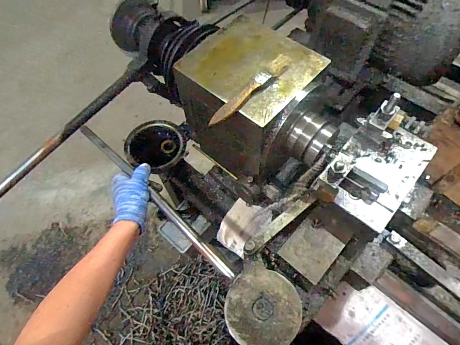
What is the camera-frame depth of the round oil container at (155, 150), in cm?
69.2
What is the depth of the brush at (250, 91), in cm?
40.4
